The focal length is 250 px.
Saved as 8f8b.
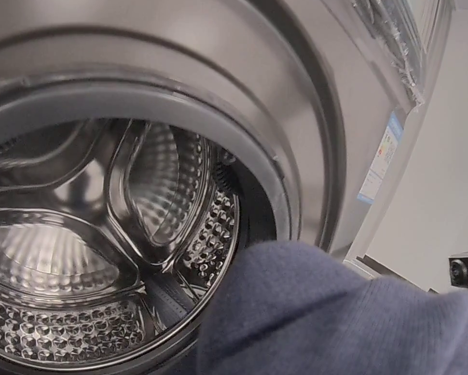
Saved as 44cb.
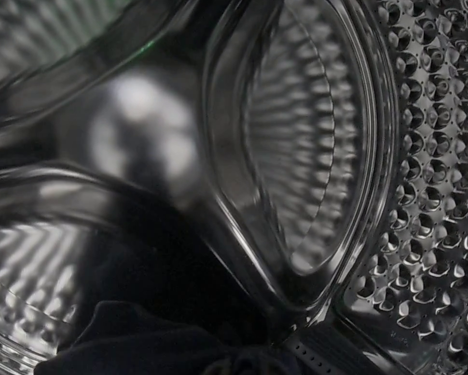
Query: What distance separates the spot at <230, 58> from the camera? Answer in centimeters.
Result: roughly 18.2 centimeters
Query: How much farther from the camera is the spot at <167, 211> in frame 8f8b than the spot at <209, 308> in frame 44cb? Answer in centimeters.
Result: 30.4 centimeters
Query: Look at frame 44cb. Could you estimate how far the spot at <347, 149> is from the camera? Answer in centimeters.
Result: roughly 27.4 centimeters
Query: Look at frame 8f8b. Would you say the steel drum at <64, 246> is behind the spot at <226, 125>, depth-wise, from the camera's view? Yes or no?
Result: yes
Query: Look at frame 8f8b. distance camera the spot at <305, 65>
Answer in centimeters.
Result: roughly 16.1 centimeters
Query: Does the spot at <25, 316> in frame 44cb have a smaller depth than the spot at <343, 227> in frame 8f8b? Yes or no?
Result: yes
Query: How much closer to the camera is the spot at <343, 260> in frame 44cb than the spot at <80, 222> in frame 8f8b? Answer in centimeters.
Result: 12.1 centimeters
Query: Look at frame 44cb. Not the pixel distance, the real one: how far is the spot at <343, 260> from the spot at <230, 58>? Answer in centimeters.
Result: roughly 22.9 centimeters
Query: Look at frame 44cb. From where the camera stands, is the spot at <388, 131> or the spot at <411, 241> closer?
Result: the spot at <411, 241>
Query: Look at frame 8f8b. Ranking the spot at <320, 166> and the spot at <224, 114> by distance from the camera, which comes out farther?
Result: the spot at <320, 166>
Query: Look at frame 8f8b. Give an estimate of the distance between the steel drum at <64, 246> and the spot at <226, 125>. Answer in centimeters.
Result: roughly 39.6 centimeters
